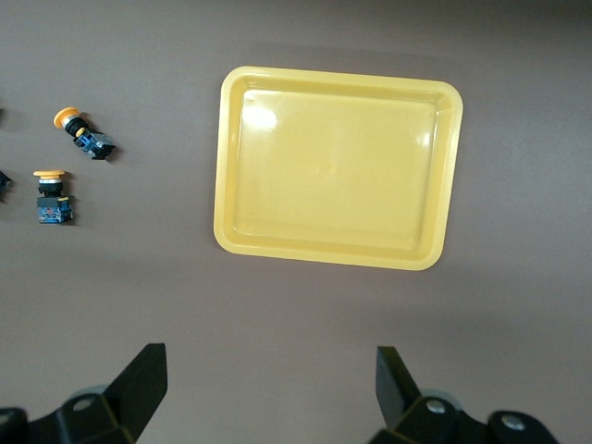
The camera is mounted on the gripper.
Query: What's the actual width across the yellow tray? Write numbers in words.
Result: thirty-three centimetres
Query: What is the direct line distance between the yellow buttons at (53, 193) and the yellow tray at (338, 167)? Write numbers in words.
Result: forty-three centimetres
